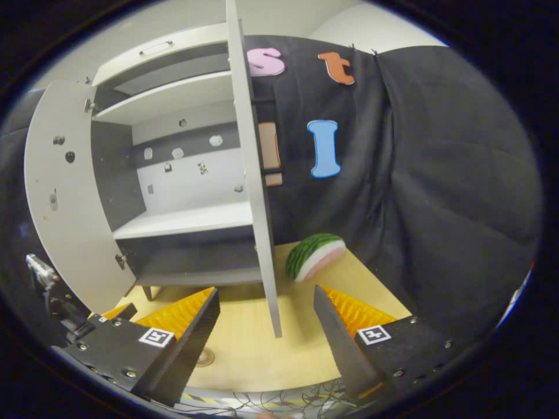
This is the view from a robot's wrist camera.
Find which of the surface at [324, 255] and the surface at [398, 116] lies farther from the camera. It would be the surface at [398, 116].
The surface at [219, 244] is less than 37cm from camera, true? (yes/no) No
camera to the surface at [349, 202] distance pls Close to 86.2cm.
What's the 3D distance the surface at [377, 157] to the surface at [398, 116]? I'd say 30.8cm.
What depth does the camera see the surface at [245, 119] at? Maybe 16.0cm.
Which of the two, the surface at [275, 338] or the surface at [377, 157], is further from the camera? The surface at [377, 157], I'd say.
